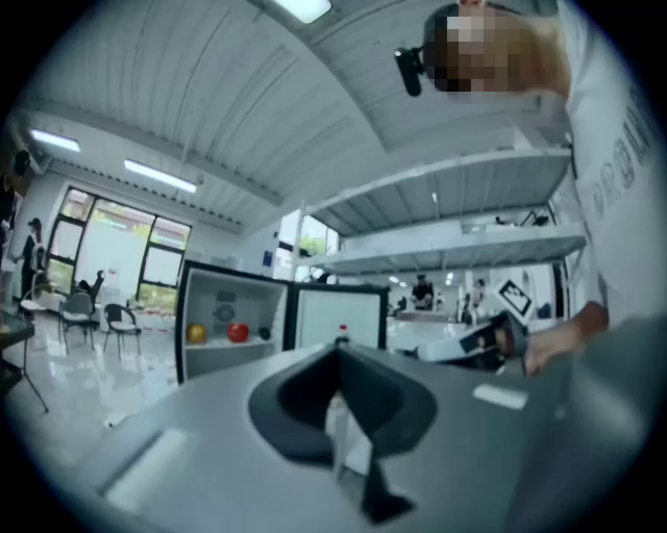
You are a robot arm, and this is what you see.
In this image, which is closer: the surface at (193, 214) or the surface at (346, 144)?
the surface at (346, 144)

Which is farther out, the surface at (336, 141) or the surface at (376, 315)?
the surface at (336, 141)

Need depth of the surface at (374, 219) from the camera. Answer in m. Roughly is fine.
about 1.3 meters

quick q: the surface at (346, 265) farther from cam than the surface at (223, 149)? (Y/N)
N

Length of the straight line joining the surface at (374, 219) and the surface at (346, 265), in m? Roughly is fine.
about 0.5 meters

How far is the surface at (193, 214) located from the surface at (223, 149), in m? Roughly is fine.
about 2.2 meters

